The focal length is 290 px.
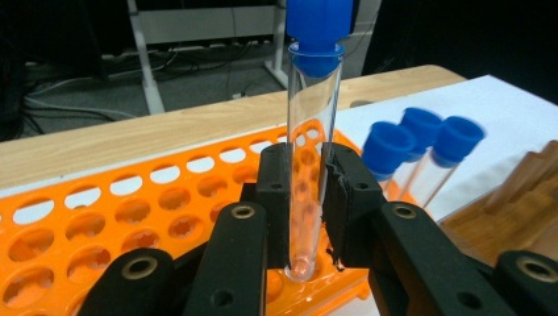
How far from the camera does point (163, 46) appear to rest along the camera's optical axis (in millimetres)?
1866

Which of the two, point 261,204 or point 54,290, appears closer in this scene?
point 261,204

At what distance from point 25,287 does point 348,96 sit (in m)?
0.39

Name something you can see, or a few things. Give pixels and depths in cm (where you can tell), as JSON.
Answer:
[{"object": "clear test tube", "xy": [315, 132]}, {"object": "orange rack", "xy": [130, 217], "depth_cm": 16.2}]

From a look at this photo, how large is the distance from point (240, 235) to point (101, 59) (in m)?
1.55

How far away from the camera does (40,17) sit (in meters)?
1.28

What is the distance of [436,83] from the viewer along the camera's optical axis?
478 mm

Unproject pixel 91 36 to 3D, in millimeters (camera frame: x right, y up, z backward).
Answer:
(-808, 527, -1220)

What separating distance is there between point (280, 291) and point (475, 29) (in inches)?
46.98

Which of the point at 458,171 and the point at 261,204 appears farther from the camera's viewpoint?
the point at 458,171

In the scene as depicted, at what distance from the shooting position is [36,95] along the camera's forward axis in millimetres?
1436

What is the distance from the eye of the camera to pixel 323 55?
62mm

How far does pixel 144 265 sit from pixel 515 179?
0.784ft

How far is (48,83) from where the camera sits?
1520 mm

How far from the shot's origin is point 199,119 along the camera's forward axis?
1.131 feet

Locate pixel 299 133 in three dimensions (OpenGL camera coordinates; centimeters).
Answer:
(0.5, 0.6, -7.3)

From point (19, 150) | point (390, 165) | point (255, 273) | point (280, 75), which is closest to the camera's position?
point (255, 273)

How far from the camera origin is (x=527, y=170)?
192mm
